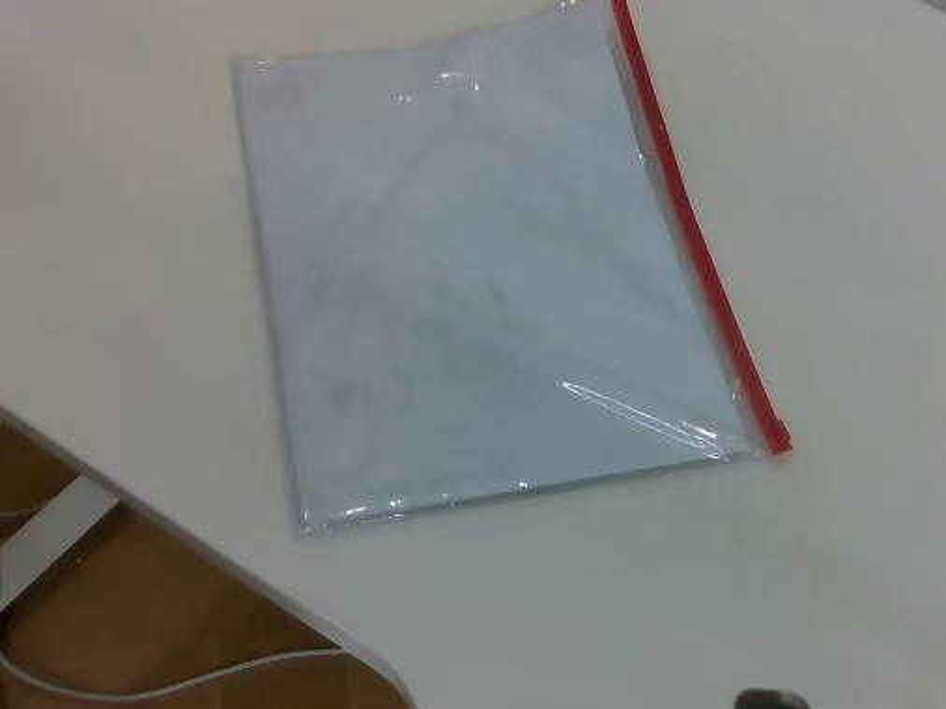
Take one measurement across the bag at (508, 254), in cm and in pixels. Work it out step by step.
Physical span ~ 23.2 cm
Endpoints: (265, 296), (696, 223)
Apparent span = sqrt((696 - 265)**2 + (296 - 223)**2) = 437 px
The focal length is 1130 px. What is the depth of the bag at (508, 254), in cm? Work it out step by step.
Depth = focal length * physical span / apparent span = 1130 * 23.2 / 437 = 60.0 cm
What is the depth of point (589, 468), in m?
0.539
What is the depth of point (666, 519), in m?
0.530
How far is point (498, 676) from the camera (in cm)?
48.3
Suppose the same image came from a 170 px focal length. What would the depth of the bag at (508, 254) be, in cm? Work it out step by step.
Depth = focal length * physical span / apparent span = 170 * 23.2 / 437 = 9.0 cm
